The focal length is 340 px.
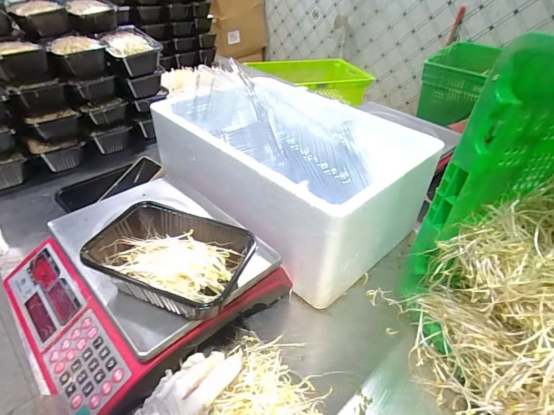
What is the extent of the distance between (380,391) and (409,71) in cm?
207.9

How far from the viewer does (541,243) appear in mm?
437

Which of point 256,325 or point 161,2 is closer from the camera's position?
point 256,325

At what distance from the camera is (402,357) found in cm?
48.9

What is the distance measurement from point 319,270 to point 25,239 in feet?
1.911

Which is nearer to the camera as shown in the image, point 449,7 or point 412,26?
point 449,7

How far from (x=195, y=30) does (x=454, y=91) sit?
48.86 inches

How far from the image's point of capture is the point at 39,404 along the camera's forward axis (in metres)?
0.354

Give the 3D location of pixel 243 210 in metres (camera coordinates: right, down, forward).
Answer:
(-0.057, 0.005, 0.592)

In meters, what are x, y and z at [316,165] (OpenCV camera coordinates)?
(0.073, -0.076, 0.622)

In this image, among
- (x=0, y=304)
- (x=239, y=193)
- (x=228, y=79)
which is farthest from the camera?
(x=0, y=304)

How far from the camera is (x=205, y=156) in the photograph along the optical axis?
2.003 feet

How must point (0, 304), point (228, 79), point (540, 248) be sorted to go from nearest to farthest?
1. point (540, 248)
2. point (228, 79)
3. point (0, 304)

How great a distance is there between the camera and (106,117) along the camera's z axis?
0.903m

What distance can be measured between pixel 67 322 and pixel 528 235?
2.026 feet

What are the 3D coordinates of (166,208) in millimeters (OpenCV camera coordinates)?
(-151, 2, 467)

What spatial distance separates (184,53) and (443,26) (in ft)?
4.540

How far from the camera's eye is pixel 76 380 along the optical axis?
0.401 metres

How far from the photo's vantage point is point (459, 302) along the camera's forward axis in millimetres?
507

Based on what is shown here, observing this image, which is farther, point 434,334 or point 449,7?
point 449,7

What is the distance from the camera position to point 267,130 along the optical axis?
2.213ft

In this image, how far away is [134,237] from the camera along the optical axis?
1.508 ft

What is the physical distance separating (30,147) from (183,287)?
67.5cm
